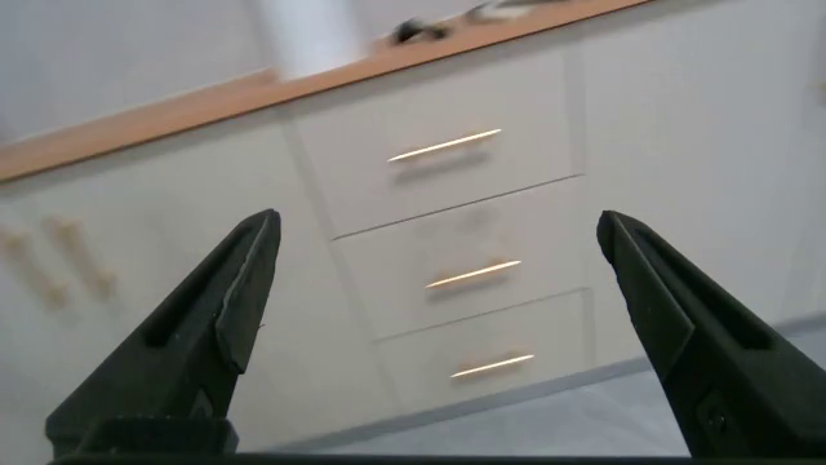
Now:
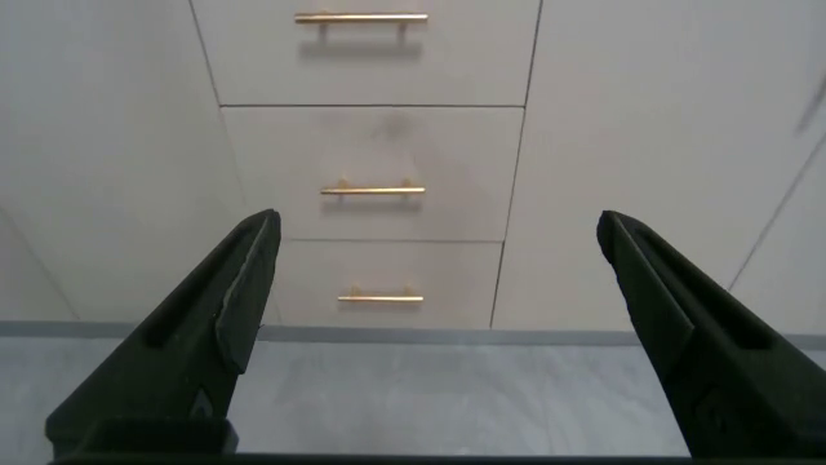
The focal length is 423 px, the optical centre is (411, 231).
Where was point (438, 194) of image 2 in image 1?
[526, 263]
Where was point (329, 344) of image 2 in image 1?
[451, 422]
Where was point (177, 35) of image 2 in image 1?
[300, 196]
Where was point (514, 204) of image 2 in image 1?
[589, 253]
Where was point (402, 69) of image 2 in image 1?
[477, 173]
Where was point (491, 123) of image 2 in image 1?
[556, 194]
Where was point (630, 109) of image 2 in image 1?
[666, 152]
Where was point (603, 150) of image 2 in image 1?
[652, 189]
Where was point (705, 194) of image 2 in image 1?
[748, 199]
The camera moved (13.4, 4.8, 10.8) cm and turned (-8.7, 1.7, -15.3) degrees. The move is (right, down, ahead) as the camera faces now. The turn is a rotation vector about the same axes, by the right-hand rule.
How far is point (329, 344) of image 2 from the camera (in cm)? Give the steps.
Same point in image 1: (451, 422)
Lens distortion: small
Corrected for the turn = (451, 422) rotated by (8.7, -1.7, 15.3) degrees = (396, 352)
Parallax in x = 396 - 329 = 67 px
Pixels from centre = 396 - 411 = -15 px
Depth = (focal length · move right - pixels from centre · move ahead) / parallax = (423 · 13.4 - (-15) · 10.8) / 67 = (5668.2 - (-162)) / 67 = 5830.2 / 67 = 87.0 cm
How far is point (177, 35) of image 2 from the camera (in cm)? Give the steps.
Same point in image 1: (300, 196)
Lens distortion: small
Corrected for the turn = (300, 196) rotated by (8.7, -1.7, 15.3) degrees = (306, 99)
Parallax in x = 306 - 177 = 129 px
Pixels from centre = 306 - 411 = -105 px
Depth = (focal length · move right - pixels from centre · move ahead) / parallax = (423 · 13.4 - (-105) · 10.8) / 129 = (5668.2 - (-1134)) / 129 = 6802.2 / 129 = 52.7 cm
